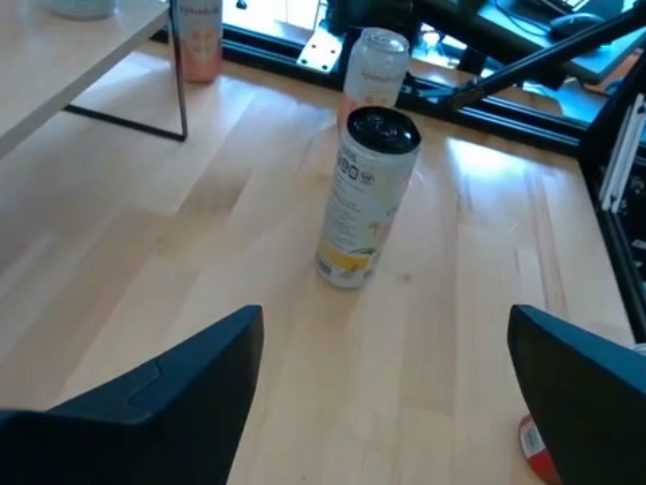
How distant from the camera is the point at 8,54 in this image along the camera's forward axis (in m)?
0.301

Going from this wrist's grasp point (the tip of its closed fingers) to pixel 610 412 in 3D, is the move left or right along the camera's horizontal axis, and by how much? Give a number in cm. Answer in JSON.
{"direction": "right", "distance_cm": 3.2}

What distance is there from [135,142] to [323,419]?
35.7 centimetres

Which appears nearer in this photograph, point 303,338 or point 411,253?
point 303,338

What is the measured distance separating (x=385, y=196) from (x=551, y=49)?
1.296ft

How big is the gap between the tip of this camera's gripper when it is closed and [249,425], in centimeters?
23.5

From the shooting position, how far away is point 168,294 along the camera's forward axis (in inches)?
14.40

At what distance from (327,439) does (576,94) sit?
2.444 ft

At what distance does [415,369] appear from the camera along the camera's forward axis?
35.5 cm

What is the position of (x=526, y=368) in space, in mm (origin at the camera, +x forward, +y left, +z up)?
(93, -45, -28)

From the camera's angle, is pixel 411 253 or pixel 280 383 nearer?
pixel 280 383

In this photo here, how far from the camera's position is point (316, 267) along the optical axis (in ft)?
1.325

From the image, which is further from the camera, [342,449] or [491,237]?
[491,237]

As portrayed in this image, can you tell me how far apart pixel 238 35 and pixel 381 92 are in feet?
0.946

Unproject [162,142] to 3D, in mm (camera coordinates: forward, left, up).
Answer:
(492, 178, 111)

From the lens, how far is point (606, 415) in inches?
2.71

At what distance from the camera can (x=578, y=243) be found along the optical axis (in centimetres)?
49.8

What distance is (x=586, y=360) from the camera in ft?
0.240

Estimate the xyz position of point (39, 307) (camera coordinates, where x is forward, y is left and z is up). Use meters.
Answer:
(0.340, 0.217, -0.050)

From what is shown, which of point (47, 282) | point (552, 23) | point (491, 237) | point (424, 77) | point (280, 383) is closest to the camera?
point (280, 383)

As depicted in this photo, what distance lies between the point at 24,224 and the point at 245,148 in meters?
0.228

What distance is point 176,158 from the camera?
477 millimetres

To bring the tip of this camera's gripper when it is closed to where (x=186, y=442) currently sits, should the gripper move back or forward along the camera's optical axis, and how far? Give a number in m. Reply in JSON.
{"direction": "back", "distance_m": 0.041}

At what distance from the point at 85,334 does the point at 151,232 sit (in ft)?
0.360

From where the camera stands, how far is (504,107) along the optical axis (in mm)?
646

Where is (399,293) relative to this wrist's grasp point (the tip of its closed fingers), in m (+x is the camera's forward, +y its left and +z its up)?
(0.296, -0.057, -0.027)

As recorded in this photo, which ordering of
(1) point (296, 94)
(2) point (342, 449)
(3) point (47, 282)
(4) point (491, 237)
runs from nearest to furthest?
(2) point (342, 449) < (3) point (47, 282) < (4) point (491, 237) < (1) point (296, 94)
